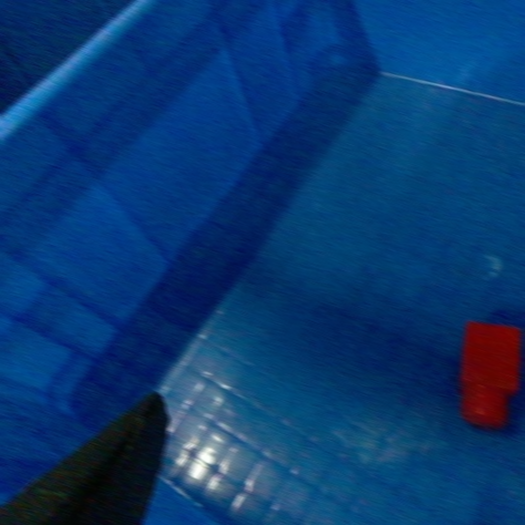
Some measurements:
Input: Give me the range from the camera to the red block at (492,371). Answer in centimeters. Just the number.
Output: 25.7
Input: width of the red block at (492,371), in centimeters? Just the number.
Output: 3.2
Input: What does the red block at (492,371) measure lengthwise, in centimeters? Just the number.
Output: 6.1
